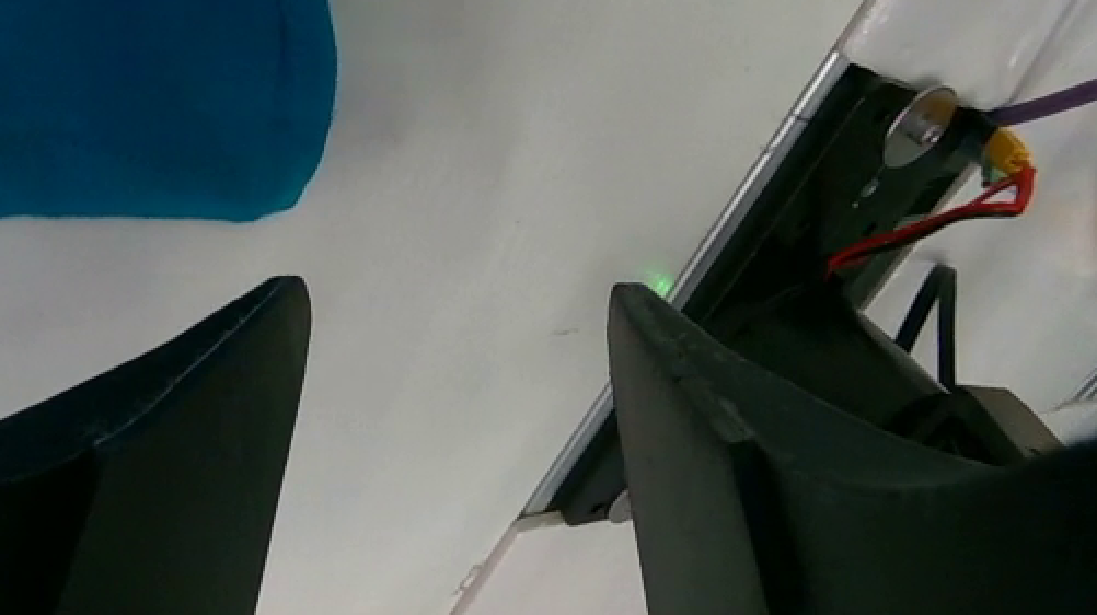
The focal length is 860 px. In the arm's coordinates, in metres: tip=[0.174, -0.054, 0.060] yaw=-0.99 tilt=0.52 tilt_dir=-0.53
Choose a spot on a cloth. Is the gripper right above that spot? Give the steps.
Cloth: pixel (64, 9)
Going straight down, the gripper lands at: (364, 158)
Gap right in the picture ≈ -0.047 m
Gap up in the picture ≈ 0.048 m
Picture right, in the arm's axes = (cos(yaw), sin(yaw)) = (cos(-0.99), sin(-0.99)) = (0.549, -0.836)
Picture up, in the arm's axes = (-sin(yaw), cos(yaw)) = (0.836, 0.549)
Move = gap right · picture right + gap up · picture up = -0.047 · (0.549, -0.836) + 0.048 · (0.836, 0.549) = (0.014, 0.066) m
New position = tip + move = (0.174, -0.054) + (0.014, 0.066) = (0.188, 0.012) m
Length of the move = √(0.014² + 0.066²) = 0.067 m
Lined up (within 0.02 m)? 0.067 ≥ 0.02, so no
